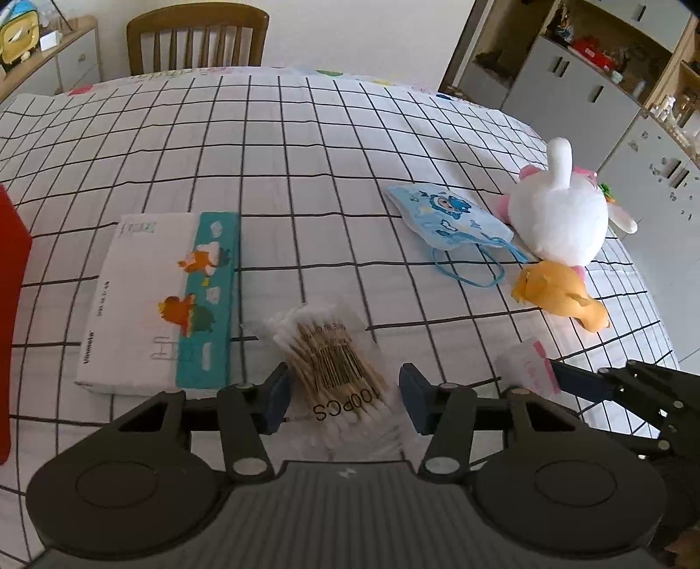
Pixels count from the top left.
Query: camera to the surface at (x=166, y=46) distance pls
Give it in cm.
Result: 67.6 centimeters
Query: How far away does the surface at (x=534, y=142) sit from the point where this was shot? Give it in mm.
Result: 457 millimeters
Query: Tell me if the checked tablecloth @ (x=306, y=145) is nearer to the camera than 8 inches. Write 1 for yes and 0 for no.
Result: 0
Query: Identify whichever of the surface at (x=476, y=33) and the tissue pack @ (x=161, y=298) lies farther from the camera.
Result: the surface at (x=476, y=33)
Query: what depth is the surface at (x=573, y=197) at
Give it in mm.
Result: 216 millimeters
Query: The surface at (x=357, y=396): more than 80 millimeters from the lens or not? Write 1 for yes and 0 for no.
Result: 1
